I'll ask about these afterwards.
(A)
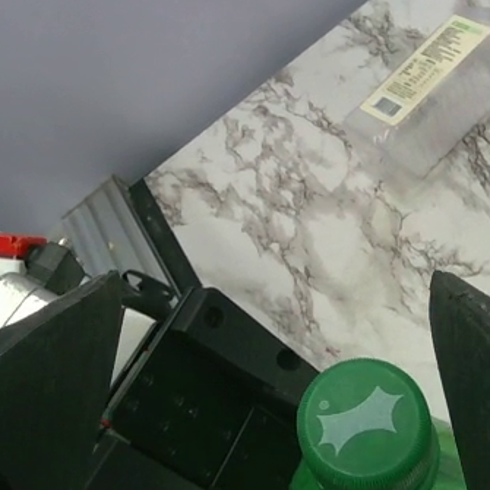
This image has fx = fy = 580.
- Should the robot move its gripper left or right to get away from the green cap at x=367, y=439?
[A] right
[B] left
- B
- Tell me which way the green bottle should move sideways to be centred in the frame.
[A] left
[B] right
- A
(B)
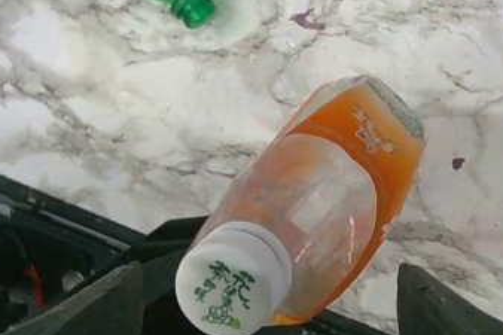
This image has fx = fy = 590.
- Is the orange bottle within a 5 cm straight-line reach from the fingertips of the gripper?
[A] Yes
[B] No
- A
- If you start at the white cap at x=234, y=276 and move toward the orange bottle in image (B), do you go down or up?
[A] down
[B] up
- B
